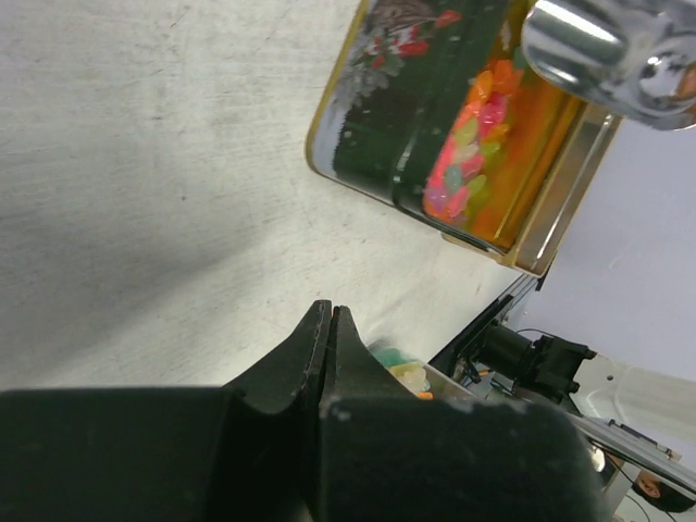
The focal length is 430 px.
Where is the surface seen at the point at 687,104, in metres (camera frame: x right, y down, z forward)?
(0.176, -0.083, 0.217)

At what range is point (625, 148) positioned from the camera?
668mm

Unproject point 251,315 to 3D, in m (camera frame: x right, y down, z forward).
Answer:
(-0.042, 0.022, 0.189)

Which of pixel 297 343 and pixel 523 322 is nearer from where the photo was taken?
pixel 297 343

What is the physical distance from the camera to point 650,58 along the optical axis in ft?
0.687

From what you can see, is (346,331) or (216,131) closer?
(346,331)

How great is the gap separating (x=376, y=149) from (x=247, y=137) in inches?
1.78

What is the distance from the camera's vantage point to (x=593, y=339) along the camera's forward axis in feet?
2.693

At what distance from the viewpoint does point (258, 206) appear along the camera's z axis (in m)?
0.163

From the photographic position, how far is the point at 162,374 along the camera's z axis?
0.162 m

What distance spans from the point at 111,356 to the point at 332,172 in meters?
0.103

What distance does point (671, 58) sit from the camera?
0.675ft

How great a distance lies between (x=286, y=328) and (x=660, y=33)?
23.4 centimetres

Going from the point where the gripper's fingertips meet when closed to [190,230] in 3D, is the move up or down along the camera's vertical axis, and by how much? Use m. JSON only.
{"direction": "up", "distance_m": 0.029}

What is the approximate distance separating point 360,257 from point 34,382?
0.160 m

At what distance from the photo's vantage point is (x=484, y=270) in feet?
1.550

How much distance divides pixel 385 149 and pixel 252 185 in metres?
0.050

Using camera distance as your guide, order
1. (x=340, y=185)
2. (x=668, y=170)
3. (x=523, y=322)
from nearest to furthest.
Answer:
(x=340, y=185)
(x=668, y=170)
(x=523, y=322)

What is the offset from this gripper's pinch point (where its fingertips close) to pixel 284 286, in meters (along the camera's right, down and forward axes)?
(-0.023, -0.008, 0.049)

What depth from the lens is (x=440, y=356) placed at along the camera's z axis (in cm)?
49.4

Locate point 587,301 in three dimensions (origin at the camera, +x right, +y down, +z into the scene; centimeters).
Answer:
(45.8, 6.8, 80.3)

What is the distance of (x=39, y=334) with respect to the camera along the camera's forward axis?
0.119m

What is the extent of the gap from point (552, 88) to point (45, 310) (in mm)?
305

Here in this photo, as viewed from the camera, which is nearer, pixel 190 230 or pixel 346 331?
pixel 346 331

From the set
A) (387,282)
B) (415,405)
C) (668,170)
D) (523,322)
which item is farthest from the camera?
(523,322)

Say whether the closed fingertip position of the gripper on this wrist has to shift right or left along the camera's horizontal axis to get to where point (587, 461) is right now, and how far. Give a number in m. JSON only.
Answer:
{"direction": "right", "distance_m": 0.022}

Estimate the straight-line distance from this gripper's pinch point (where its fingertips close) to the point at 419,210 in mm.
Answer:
48
